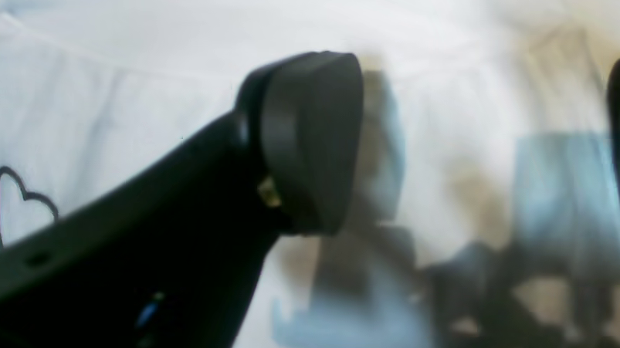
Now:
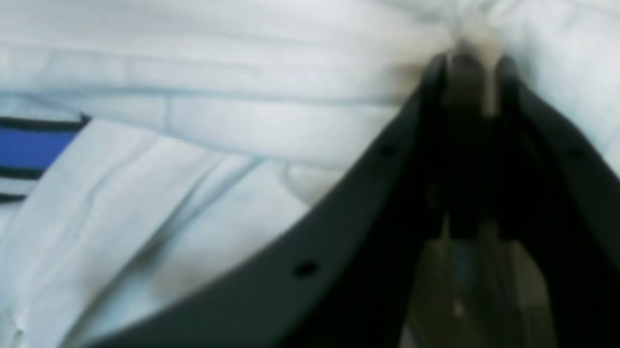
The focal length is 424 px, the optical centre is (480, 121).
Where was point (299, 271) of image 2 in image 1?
on the gripper
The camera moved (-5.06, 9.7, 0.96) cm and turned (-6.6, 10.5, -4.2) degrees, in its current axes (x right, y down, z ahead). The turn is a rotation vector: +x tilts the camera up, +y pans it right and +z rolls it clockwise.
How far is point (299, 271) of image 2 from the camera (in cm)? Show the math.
In image 1: it moves with the camera, so can't triangulate
Depth ≈ 5.9 cm
